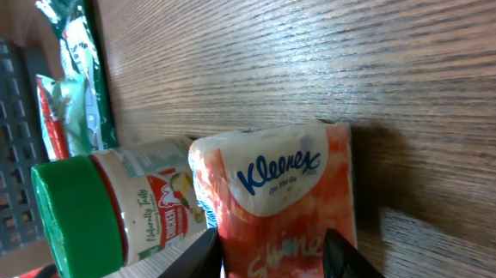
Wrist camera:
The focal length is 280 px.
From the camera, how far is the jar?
132 millimetres
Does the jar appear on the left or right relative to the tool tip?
left
